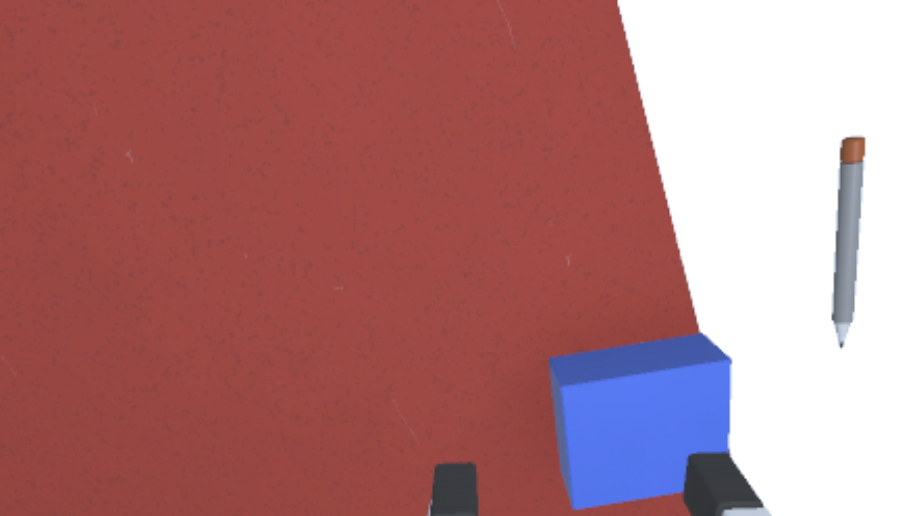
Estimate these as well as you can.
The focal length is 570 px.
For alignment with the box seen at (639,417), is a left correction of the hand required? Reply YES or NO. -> NO
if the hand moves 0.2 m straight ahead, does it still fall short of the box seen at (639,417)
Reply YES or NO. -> NO
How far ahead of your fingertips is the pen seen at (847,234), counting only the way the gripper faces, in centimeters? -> Approx. 14.5 cm
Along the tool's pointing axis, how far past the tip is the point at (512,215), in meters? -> Approx. 0.146 m
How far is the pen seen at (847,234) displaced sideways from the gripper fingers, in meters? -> 0.147 m right
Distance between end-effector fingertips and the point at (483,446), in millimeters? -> Approx. 170 mm
